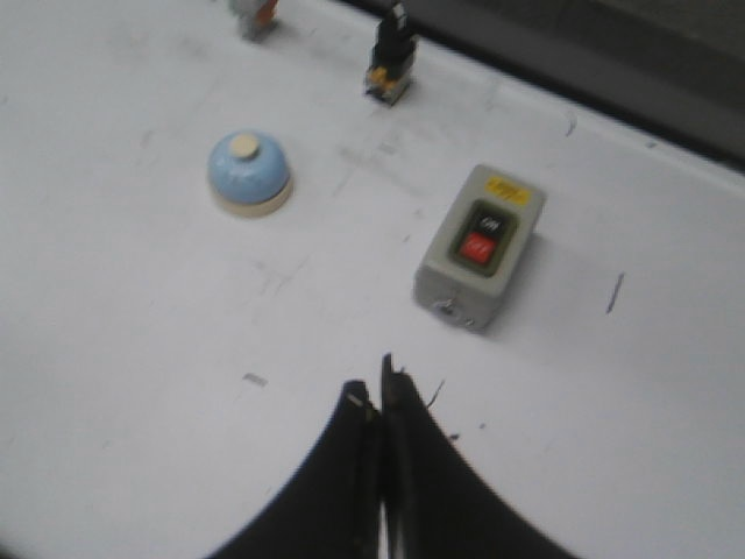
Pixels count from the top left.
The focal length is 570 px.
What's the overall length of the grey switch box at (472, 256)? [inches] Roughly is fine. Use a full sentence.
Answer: Taking its longest dimension, the grey switch box at (472, 256) measures about 4 inches.
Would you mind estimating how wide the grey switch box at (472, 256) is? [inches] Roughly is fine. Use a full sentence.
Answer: Edge to edge, the grey switch box at (472, 256) spans 2 inches.
